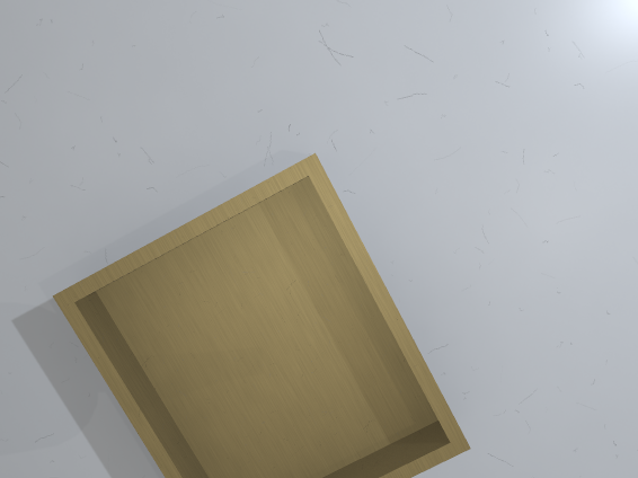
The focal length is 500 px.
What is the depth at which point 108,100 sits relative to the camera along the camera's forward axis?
21.0 centimetres

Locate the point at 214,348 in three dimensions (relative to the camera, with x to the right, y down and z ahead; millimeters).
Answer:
(-46, 49, 221)

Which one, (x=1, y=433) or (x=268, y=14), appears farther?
(x=1, y=433)

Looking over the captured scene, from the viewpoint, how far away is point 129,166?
0.214 m

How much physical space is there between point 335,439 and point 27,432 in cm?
14.2

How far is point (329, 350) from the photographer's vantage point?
22.1 cm

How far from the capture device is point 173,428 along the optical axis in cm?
22.0

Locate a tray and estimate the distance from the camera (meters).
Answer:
(265,357), 0.222 meters

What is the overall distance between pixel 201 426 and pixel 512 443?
14.3 cm

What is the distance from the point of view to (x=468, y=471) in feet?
0.762

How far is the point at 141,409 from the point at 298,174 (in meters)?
0.116

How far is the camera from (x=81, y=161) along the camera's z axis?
21.3cm

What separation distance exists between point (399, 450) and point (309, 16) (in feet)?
0.618

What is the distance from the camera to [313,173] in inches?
7.58

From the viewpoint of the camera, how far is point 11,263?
21.9 centimetres

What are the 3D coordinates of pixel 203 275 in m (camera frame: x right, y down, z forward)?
(-0.050, 0.016, 0.217)
